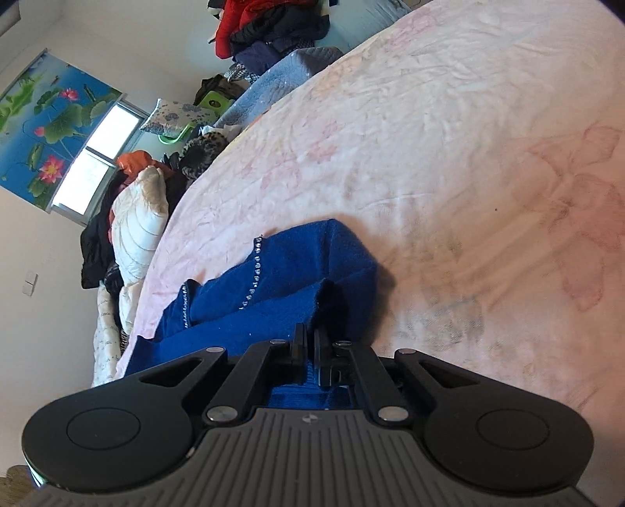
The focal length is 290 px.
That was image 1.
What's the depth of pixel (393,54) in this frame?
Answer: 26.5 cm
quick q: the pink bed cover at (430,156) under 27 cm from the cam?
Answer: Yes
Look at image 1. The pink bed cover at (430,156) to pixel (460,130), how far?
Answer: 3.0 cm
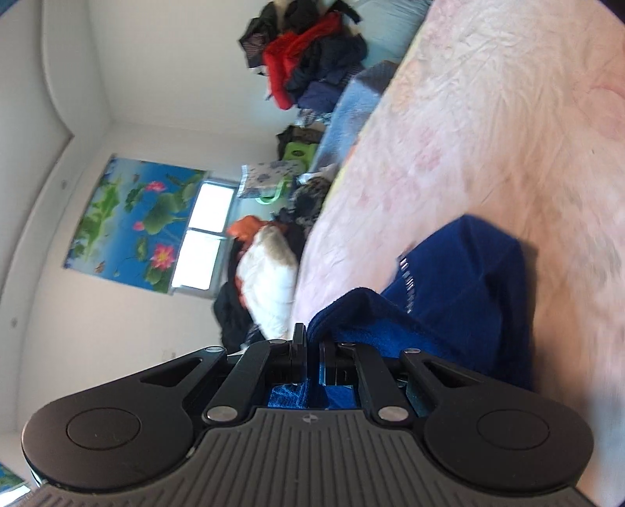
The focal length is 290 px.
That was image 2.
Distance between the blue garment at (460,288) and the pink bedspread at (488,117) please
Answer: 15.5 cm
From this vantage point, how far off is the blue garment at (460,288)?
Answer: 17.5 cm
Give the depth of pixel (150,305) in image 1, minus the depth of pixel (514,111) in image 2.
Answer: 37.1 cm
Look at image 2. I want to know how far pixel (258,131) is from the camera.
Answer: 264.5 cm
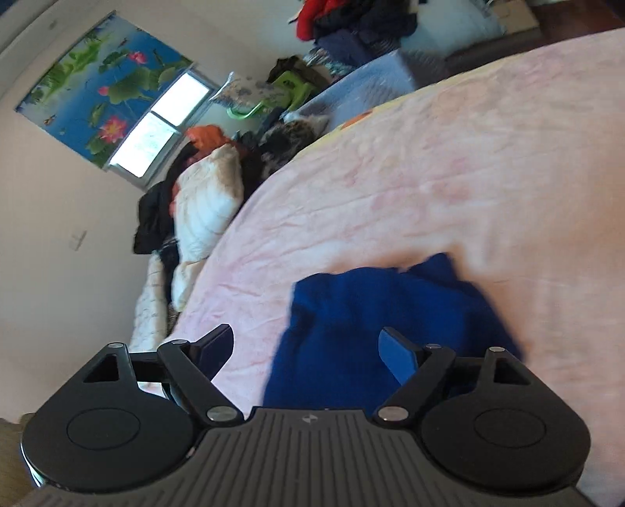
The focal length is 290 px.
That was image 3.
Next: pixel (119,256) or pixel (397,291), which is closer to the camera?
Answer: Pixel (397,291)
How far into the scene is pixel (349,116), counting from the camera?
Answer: 66.3 cm
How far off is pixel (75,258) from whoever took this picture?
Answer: 159.1 cm
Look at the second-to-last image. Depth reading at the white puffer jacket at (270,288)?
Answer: 83.8 cm
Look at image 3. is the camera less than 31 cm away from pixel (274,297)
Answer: No
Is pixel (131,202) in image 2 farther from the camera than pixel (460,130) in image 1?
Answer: Yes
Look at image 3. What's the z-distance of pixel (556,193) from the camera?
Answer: 16.1 cm
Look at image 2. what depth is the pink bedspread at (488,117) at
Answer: 19.6 cm
